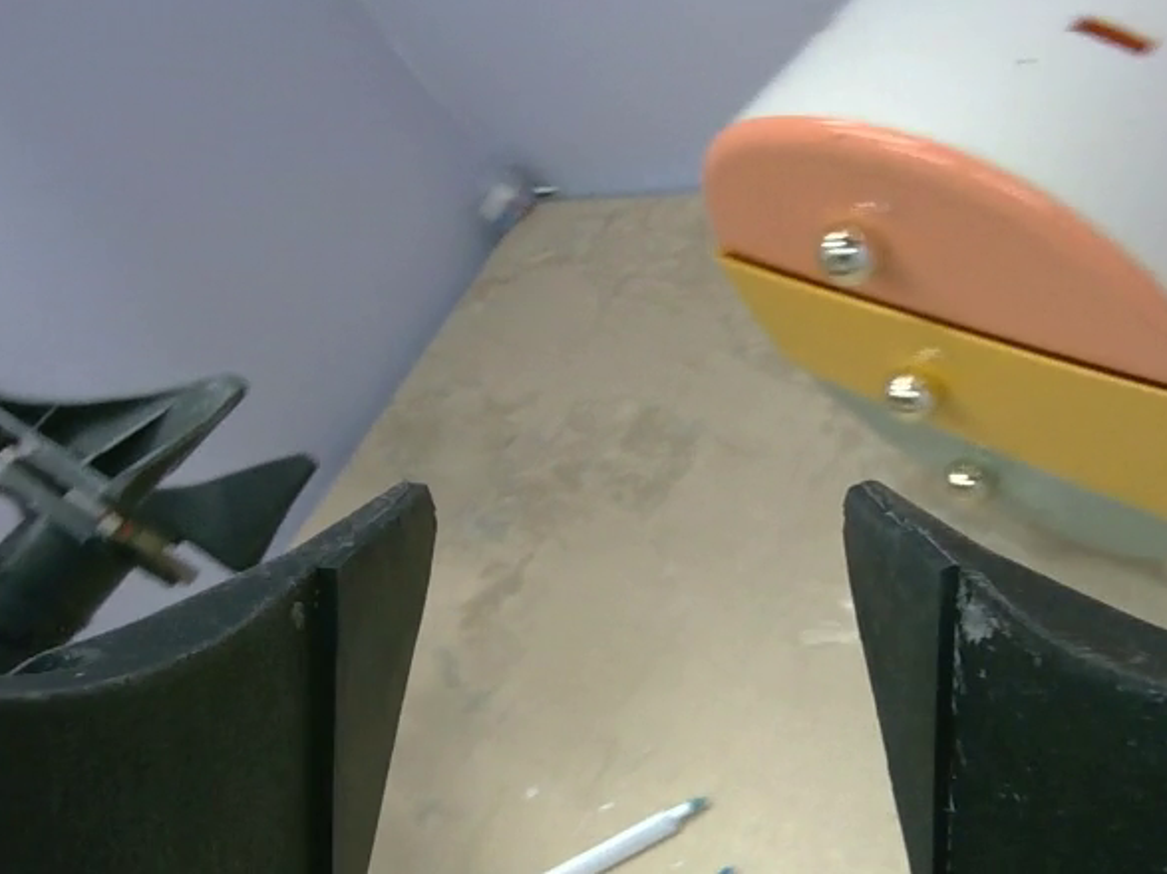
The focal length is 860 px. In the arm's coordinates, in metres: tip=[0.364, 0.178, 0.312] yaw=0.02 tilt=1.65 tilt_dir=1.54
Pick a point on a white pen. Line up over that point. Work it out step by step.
White pen: pixel (663, 825)
Where the gripper would land: below the picture
Offset right in the picture ≈ -0.175 m
Offset up in the picture ≈ 0.057 m
Picture right, in the arm's axes = (cos(yaw), sin(yaw)) = (cos(0.02), sin(0.02)) = (1.000, 0.020)
Picture up, in the arm's axes = (-sin(yaw), cos(yaw)) = (-0.020, 1.000)
Move = offset right * picture right + offset up * picture up = -0.175 * (1.000, 0.020) + 0.057 * (-0.020, 1.000) = (-0.176, 0.054) m
New position = tip + move = (0.364, 0.178) + (-0.176, 0.054) = (0.188, 0.232) m
Length of the move = sqrt((-0.176)^2 + 0.054^2) = 0.184 m
Lined up to begin with (within 0.02 m)? 0.184 >= 0.02, so no
